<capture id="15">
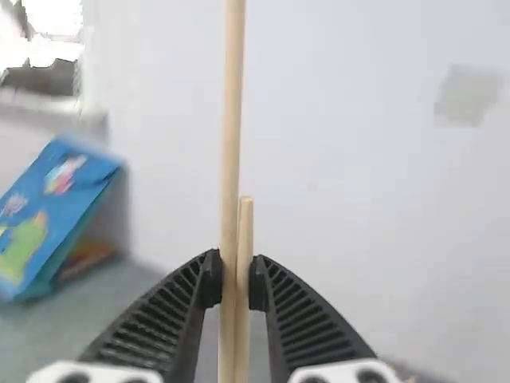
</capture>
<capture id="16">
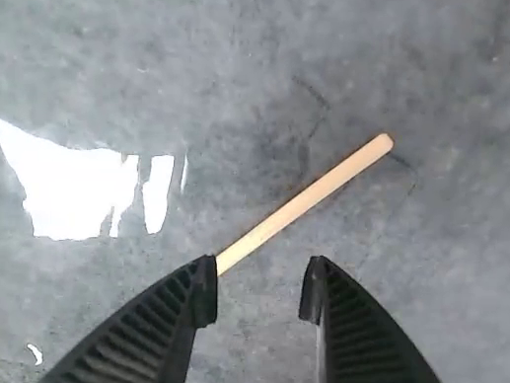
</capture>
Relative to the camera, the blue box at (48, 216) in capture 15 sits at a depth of 67 cm.
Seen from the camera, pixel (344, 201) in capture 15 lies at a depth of 53 cm.
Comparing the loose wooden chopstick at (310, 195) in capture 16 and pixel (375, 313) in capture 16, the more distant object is the loose wooden chopstick at (310, 195) in capture 16.
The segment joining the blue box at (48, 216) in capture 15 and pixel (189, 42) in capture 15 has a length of 41 cm.
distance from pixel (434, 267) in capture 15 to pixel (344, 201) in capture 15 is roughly 15 cm
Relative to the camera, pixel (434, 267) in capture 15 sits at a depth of 50 cm.
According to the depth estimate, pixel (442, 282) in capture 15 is 50 cm from the camera.
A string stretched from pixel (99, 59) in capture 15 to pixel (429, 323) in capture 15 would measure 70 cm.
